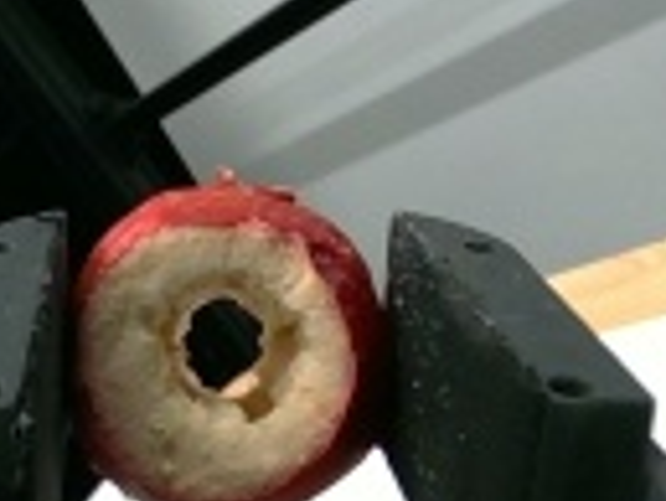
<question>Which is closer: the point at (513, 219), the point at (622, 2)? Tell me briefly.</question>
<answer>The point at (622, 2), it seems.</answer>
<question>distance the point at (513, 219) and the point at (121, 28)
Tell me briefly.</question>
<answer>About 0.74m, straight-line.</answer>
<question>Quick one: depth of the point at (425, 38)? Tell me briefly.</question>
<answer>I'd estimate 1.80m.</answer>
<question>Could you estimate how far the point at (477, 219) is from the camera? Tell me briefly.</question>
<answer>Roughly 1.94m.</answer>
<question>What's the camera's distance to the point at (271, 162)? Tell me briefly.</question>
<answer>I'd estimate 2.04m.</answer>
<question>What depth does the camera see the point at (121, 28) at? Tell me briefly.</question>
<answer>Roughly 1.93m.</answer>
